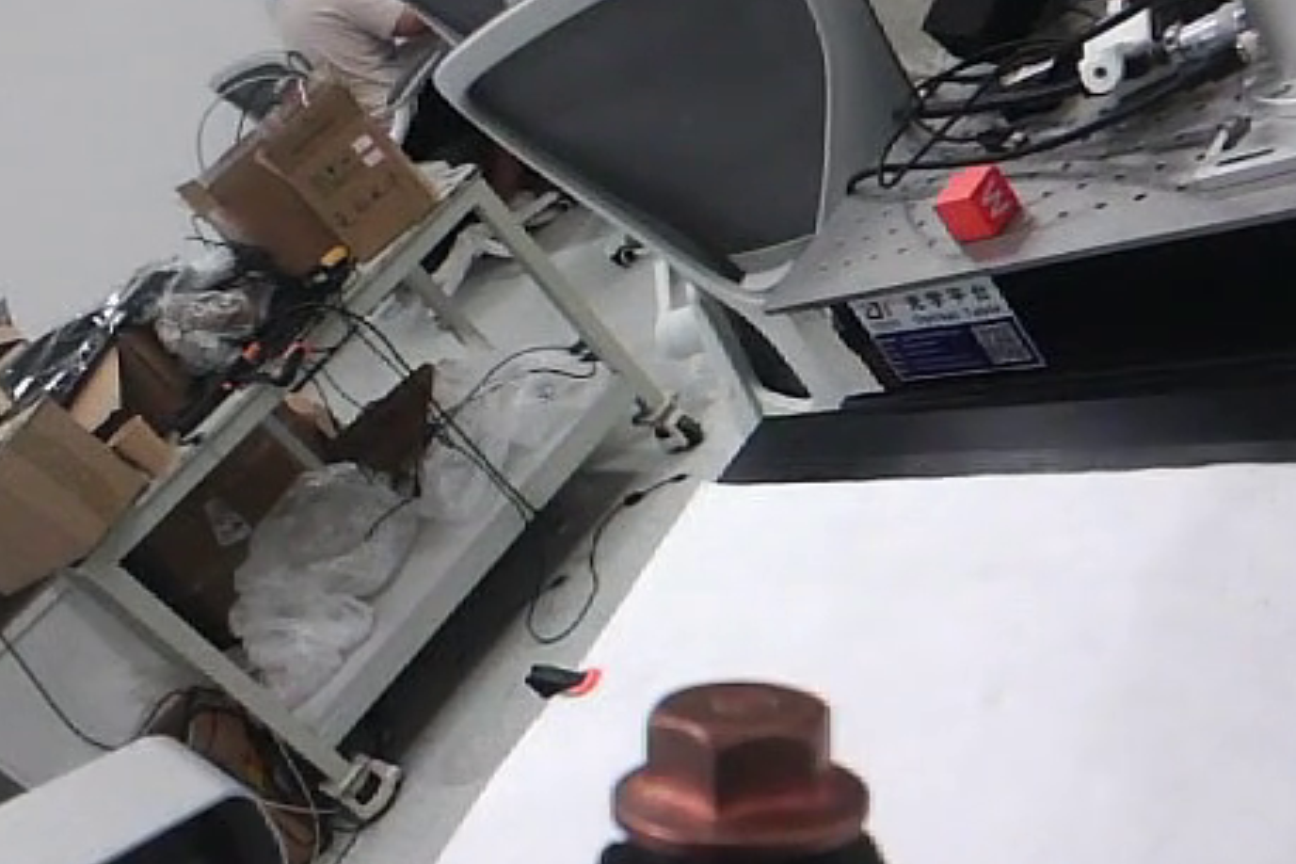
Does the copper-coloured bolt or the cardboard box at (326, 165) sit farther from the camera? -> The cardboard box
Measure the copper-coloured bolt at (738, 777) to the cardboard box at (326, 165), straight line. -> 83.4 in
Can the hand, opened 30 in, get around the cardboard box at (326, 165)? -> Yes
